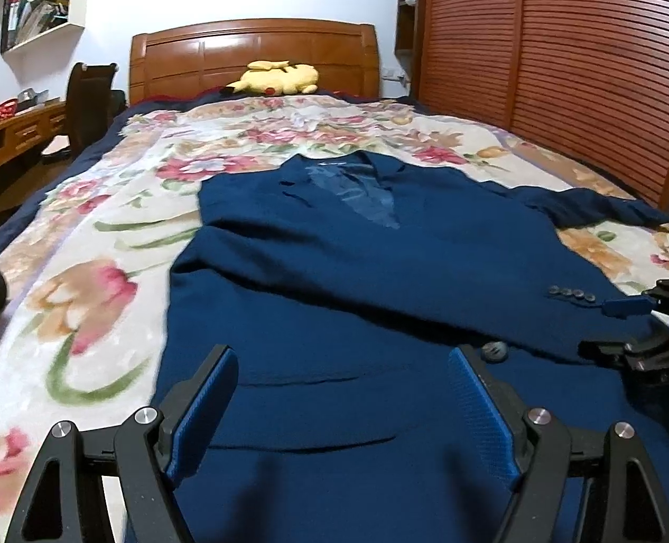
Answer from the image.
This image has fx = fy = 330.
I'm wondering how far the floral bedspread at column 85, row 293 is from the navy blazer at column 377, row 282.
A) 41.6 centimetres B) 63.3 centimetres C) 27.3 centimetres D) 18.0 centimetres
C) 27.3 centimetres
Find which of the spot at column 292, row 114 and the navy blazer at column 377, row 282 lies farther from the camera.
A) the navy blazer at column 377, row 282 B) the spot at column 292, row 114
B) the spot at column 292, row 114
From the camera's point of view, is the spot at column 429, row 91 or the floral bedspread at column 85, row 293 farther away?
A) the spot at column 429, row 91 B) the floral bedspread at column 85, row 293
A) the spot at column 429, row 91
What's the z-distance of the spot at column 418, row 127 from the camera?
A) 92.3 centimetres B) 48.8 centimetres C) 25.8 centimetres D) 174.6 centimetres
A) 92.3 centimetres
